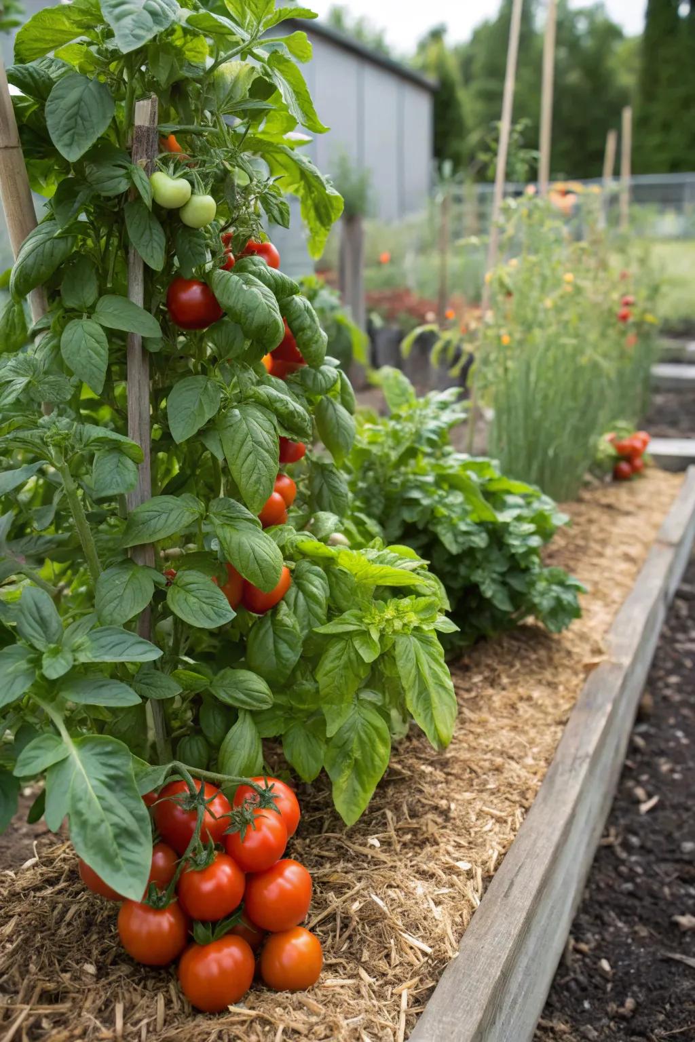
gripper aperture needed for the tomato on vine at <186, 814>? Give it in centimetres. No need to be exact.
6 cm

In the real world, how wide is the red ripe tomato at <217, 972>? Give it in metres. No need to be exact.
0.06 m

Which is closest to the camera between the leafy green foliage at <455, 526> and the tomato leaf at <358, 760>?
the tomato leaf

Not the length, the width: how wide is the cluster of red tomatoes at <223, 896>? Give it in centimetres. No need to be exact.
18 cm

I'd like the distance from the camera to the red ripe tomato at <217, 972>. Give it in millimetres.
1054 mm

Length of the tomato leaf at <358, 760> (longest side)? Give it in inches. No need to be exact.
4 in

